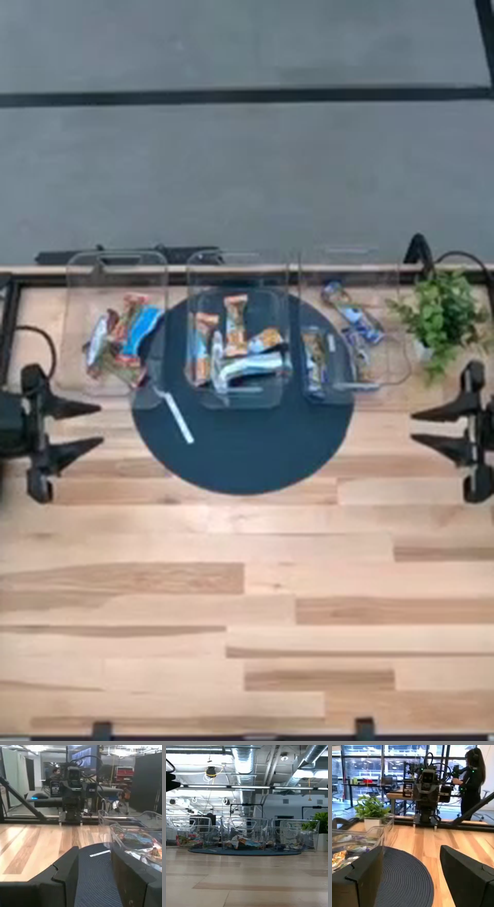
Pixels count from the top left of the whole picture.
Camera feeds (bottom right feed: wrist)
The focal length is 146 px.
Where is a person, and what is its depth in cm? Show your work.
Pixel: (474, 776)
Endpoints: (453, 777), (482, 784)
Size in the image = √((482 - 453)² + (784 - 777)²) = 30 px
Physical size ≈ 41.1 cm
Distance from the camera = focal length × physical size / size in the image = 146 × 41.1 / 30 = 200.0 cm
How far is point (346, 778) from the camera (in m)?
4.84
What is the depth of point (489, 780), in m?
3.71
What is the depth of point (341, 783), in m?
4.92
